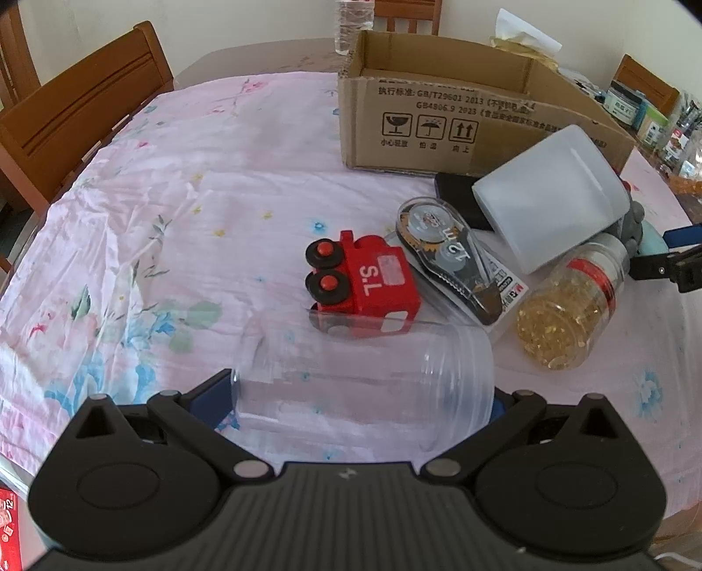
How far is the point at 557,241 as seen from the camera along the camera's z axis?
15.3cm

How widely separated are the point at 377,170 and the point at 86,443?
0.241 metres

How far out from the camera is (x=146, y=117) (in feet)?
1.083

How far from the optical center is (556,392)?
143 mm

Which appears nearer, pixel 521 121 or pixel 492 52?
pixel 521 121

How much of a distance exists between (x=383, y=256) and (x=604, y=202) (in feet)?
0.447

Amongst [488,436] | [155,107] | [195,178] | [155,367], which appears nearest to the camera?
[488,436]

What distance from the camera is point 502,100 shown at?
0.174 meters

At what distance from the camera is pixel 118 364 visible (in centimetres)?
14.9

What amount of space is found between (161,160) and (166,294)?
0.168 m

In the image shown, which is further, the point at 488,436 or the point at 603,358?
the point at 603,358

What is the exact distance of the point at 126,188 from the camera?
0.237 meters

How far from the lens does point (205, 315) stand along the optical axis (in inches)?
6.64

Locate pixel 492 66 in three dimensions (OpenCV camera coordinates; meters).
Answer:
(0.201, -0.313, 0.335)

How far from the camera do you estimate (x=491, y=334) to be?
15.8 centimetres

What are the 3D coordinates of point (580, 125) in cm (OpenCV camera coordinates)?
(17.7, -12.7, 17.4)

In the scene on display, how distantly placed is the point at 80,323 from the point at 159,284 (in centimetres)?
6.8

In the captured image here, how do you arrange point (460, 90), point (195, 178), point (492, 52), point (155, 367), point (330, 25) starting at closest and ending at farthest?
point (155, 367) < point (460, 90) < point (195, 178) < point (492, 52) < point (330, 25)

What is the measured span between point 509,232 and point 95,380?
24.9 cm

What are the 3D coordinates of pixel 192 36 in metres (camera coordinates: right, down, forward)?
(-0.653, -1.097, 0.945)

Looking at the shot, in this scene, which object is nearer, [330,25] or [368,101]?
[368,101]

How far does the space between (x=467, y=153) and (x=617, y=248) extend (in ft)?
0.419

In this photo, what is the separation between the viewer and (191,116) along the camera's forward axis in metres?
0.313
